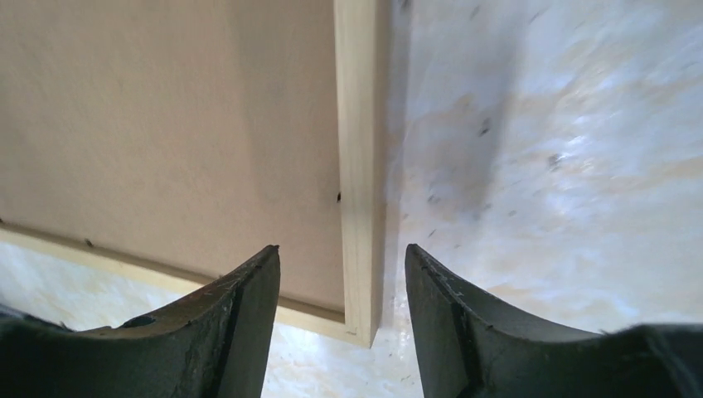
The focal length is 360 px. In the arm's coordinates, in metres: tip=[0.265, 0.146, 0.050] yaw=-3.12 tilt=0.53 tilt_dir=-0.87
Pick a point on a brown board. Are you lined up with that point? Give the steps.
Brown board: at (169, 152)
Going straight down, the gripper lands at: (361, 222)
Gap right in the picture ~ -0.121 m
Gap up in the picture ~ 0.017 m
Picture right, in the arm's axes = (cos(yaw), sin(yaw)) = (cos(-3.12), sin(-3.12)) = (-1.000, -0.022)
Picture up, in the arm's axes = (-sin(yaw), cos(yaw)) = (0.022, -1.000)
Move = gap right * picture right + gap up * picture up = -0.121 * (-1.000, -0.022) + 0.017 * (0.022, -1.000) = (0.121, -0.014) m
Goal = tip + move = (0.265, 0.146) + (0.121, -0.014) = (0.386, 0.132) m
Distance to move = sqrt(0.121**2 + (-0.014)**2) = 0.122 m
Lined up (within 0.02 m)? 0.122 >= 0.02, so no
